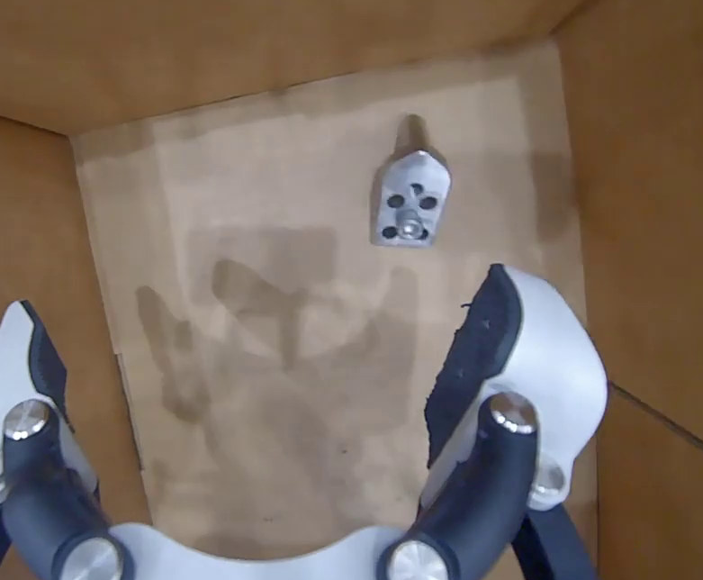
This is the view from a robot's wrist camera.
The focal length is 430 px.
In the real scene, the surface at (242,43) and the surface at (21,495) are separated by 132mm, point to point.
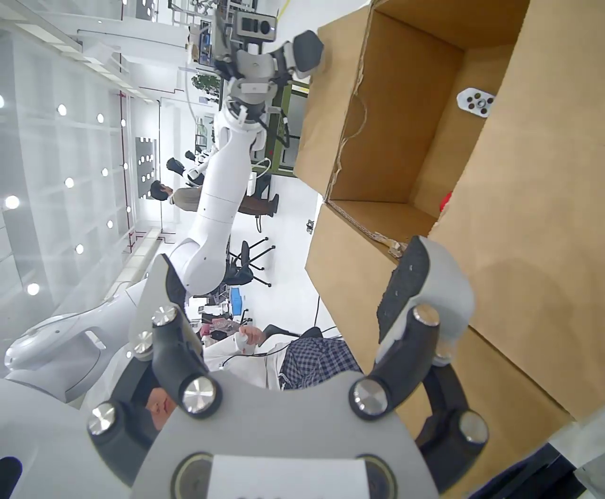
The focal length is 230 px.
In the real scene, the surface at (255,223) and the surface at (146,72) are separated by 4807mm, point to point.
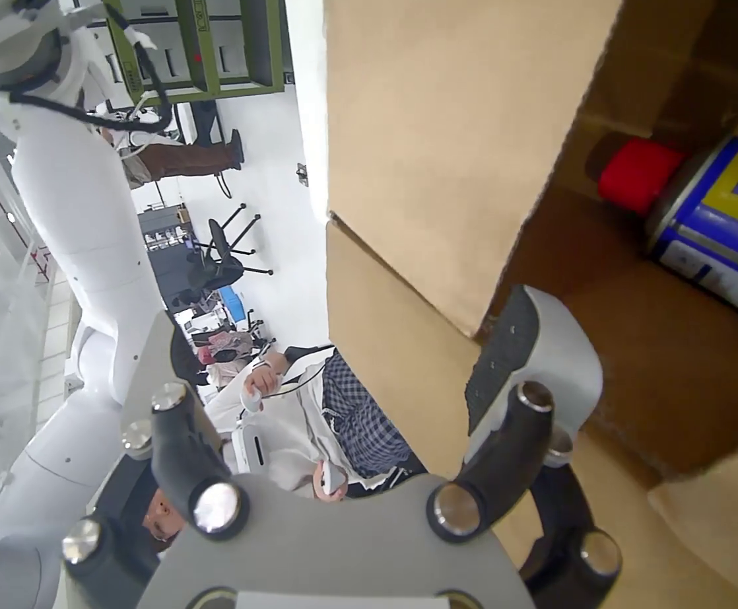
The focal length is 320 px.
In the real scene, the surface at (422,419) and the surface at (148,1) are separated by 1823mm, point to point.
